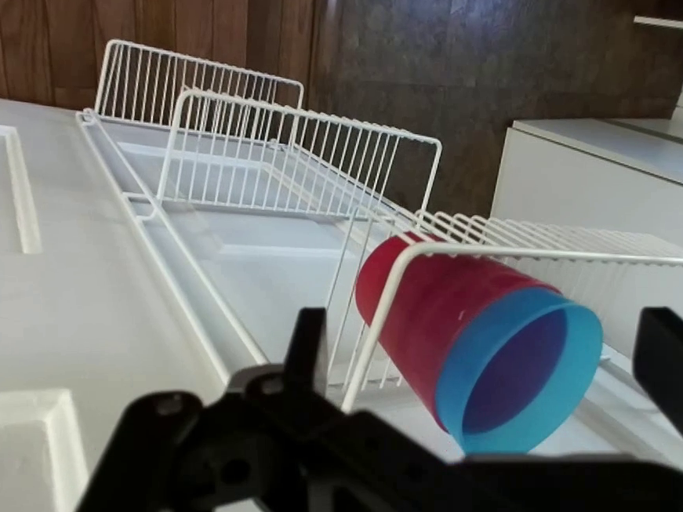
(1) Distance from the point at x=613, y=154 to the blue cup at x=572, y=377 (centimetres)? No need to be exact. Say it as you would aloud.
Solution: Ninety-eight centimetres
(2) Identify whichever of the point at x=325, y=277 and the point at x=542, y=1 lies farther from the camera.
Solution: The point at x=542, y=1
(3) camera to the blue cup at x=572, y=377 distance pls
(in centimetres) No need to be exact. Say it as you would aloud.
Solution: Twenty-five centimetres
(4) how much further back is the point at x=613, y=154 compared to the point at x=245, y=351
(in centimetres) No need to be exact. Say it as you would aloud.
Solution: Seventy-one centimetres
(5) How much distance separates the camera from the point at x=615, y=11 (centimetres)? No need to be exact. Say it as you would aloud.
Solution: One hundred thirty-four centimetres
